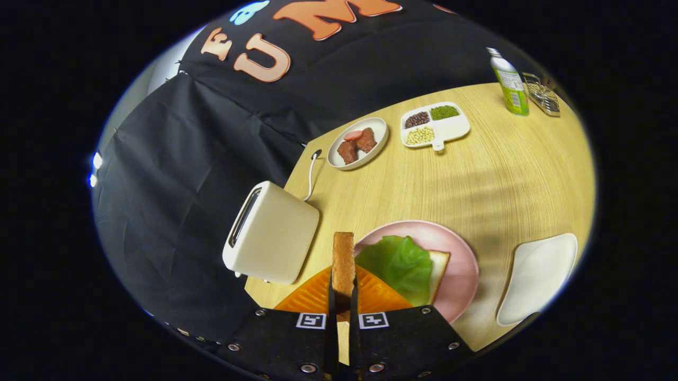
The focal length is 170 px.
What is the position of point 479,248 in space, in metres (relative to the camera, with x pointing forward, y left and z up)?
(0.161, -0.172, -0.075)

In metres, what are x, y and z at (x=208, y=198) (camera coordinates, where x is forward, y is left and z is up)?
(0.725, 0.723, -0.007)

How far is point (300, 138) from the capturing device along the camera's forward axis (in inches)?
39.27

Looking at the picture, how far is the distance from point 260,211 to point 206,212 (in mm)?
717

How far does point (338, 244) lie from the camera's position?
13.2 centimetres

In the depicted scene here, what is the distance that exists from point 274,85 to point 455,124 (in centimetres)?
82.0

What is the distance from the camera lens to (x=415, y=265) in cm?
18.5

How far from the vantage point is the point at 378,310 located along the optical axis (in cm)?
7.4

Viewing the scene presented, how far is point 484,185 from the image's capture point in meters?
0.20

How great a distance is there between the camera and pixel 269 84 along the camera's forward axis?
2.060 feet

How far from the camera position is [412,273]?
0.595ft

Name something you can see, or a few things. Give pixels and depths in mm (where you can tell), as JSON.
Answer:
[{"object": "wooden table", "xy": [503, 174]}, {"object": "wire rack", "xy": [541, 94]}, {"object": "white toaster", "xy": [271, 232], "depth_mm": 302}, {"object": "pink plate", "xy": [463, 259], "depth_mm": 158}, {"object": "green bottle", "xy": [508, 82]}]

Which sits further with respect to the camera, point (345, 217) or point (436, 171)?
point (345, 217)

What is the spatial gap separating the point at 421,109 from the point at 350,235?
0.41 m

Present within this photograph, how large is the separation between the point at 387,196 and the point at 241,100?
3.385 ft

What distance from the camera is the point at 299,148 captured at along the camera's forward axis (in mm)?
1045

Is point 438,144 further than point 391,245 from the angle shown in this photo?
Yes

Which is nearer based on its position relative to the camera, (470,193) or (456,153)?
(470,193)
